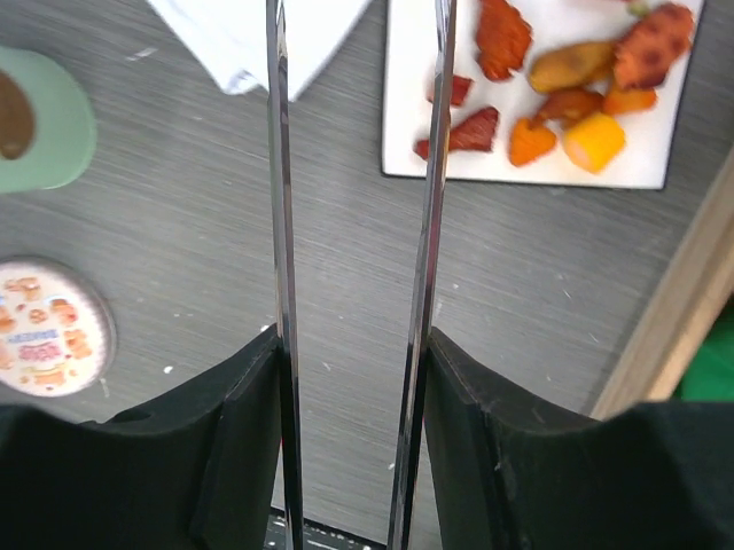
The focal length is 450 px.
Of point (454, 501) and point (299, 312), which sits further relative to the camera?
point (299, 312)

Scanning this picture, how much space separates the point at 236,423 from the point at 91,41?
37.8 centimetres

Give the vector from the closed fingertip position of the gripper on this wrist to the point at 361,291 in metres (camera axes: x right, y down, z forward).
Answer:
(0.003, -0.008, 0.242)

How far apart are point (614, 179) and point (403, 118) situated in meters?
0.16

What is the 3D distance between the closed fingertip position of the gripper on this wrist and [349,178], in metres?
0.24

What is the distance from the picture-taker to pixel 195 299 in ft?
1.31

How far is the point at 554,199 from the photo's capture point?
361 millimetres

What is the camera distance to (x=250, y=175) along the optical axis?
366 millimetres

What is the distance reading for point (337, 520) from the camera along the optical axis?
0.47m

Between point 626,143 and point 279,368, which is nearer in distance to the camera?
point 279,368

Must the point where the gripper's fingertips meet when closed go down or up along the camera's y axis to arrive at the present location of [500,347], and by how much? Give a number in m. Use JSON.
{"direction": "down", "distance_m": 0.042}

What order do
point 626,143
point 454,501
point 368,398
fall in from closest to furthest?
point 454,501 < point 626,143 < point 368,398

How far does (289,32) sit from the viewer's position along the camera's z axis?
32.0 centimetres

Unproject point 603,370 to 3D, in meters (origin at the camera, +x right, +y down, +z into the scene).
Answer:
(0.219, 0.082, 0.403)

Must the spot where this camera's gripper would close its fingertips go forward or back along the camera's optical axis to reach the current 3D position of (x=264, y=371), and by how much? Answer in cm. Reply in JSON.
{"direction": "back", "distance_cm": 4.1}

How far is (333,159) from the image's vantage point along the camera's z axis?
359mm

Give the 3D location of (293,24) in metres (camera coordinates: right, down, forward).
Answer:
(-0.048, -0.182, 0.318)

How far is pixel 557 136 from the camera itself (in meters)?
0.33

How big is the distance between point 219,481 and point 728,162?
0.42m

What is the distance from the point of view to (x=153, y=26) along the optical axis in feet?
1.10

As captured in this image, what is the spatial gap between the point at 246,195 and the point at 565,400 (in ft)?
1.11

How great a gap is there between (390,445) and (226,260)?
233 mm

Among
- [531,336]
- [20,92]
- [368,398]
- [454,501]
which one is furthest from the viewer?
[368,398]

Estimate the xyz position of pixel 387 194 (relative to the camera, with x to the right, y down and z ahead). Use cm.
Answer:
(2.1, -7.0, 36.6)

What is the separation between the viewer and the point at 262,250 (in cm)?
38.4

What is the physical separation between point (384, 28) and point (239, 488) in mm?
333
